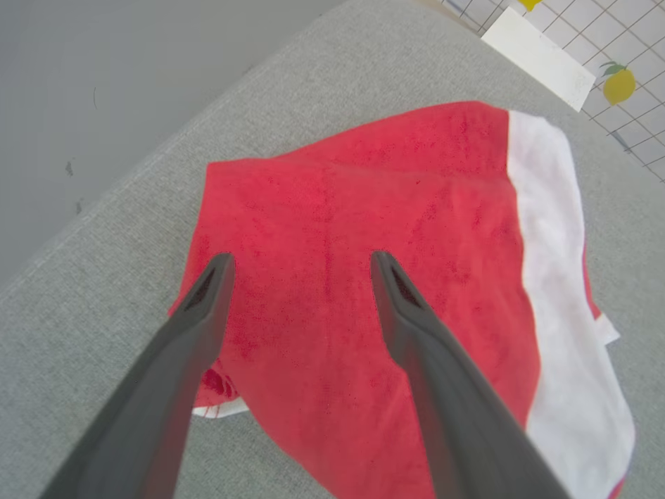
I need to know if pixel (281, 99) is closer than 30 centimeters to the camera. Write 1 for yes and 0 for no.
1
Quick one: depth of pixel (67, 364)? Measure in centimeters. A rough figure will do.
16 centimeters.
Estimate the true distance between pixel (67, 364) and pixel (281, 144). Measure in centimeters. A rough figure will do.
17 centimeters.
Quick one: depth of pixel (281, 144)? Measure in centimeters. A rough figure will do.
21 centimeters.
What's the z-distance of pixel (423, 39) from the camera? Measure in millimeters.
269 millimeters.
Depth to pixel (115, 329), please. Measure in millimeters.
169 millimeters.
